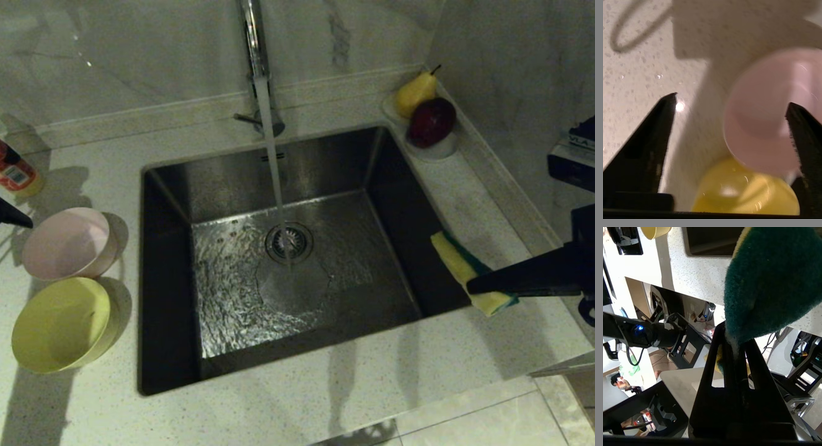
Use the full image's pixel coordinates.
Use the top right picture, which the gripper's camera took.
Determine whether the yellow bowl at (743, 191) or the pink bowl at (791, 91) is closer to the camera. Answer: pink bowl
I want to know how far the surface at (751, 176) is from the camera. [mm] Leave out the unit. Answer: 249
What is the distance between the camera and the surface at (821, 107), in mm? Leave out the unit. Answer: 225
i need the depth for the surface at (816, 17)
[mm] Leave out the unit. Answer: 191
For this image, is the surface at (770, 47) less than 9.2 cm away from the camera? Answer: Nope
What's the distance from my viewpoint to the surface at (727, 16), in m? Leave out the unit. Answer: 0.183
